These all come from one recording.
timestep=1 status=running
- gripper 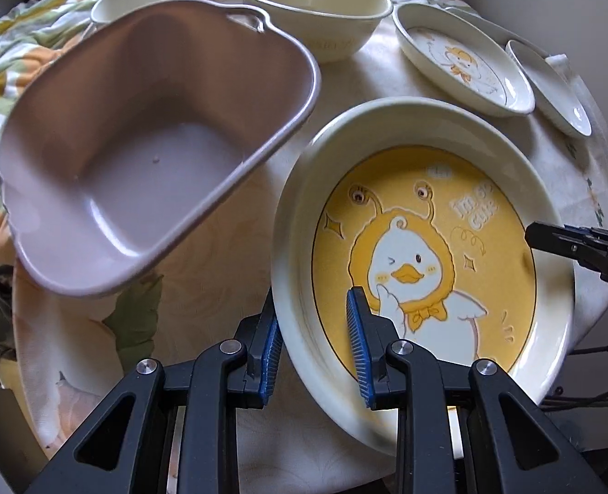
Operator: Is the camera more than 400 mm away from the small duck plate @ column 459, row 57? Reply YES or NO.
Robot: NO
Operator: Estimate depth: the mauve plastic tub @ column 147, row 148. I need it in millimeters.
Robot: 138 mm
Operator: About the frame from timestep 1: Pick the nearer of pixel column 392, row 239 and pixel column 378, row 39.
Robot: Pixel column 392, row 239
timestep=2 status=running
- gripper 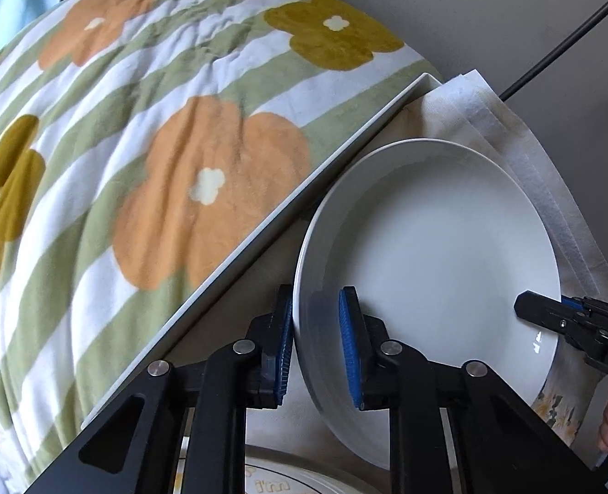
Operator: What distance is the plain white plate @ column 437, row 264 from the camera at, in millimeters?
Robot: 137 mm
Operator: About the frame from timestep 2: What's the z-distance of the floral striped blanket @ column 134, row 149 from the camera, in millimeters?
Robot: 308 mm
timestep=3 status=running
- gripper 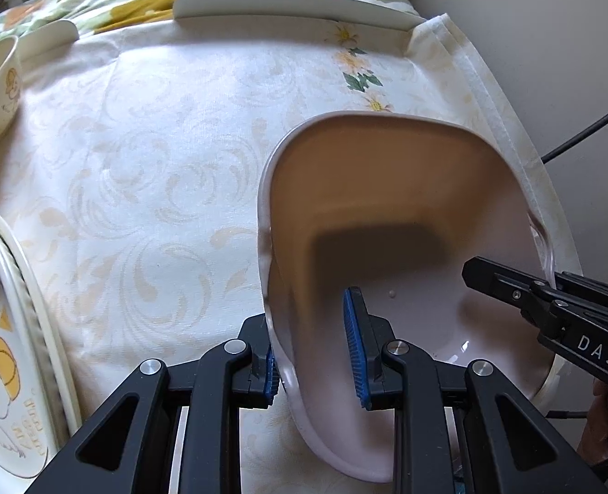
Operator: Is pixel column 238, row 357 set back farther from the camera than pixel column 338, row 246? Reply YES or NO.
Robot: NO
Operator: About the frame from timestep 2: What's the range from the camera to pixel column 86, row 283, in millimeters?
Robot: 252 mm
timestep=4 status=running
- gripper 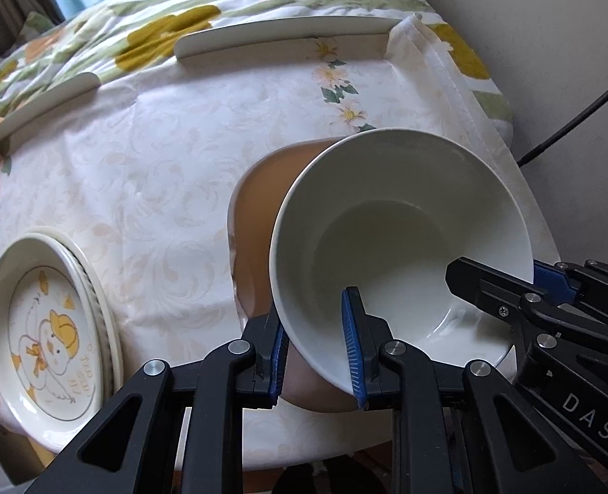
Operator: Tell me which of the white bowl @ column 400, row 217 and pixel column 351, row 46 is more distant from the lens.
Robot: Pixel column 351, row 46
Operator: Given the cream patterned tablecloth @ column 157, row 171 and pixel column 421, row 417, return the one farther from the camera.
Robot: The cream patterned tablecloth @ column 157, row 171
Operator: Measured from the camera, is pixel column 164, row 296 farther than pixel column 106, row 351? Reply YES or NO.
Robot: YES
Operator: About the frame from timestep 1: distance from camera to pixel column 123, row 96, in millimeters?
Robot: 131 mm
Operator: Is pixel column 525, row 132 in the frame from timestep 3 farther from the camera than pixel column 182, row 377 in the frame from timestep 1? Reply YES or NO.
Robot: YES
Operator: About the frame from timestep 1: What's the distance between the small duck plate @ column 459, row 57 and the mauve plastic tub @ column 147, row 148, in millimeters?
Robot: 310 mm
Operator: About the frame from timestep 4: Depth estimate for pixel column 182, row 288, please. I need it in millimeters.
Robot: 188 mm
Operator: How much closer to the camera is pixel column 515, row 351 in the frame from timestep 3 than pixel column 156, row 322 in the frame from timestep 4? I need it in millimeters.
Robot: 60 mm
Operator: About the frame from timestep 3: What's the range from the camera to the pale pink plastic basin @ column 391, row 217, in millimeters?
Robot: 164 mm
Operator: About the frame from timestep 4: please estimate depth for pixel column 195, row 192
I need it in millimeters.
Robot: 208 mm
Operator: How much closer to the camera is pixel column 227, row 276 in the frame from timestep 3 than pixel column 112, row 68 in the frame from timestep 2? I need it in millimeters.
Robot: 179 mm
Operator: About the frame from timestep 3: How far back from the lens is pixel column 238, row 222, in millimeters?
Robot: 146 mm
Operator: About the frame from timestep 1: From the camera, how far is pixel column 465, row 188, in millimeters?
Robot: 148 mm
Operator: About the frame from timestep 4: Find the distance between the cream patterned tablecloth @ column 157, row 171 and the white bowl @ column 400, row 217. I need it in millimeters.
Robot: 196 mm
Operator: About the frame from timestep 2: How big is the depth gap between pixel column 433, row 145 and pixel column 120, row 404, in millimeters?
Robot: 77 mm
